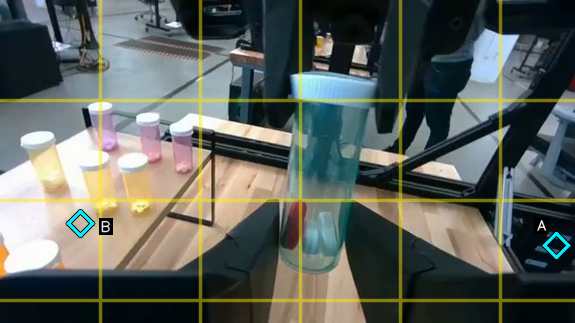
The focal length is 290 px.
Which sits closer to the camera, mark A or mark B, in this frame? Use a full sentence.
Comparing mark A with mark B, the nearer to the camera is mark B.

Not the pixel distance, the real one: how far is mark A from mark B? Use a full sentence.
The 3D distance between mark A and mark B comes to 0.843 m.

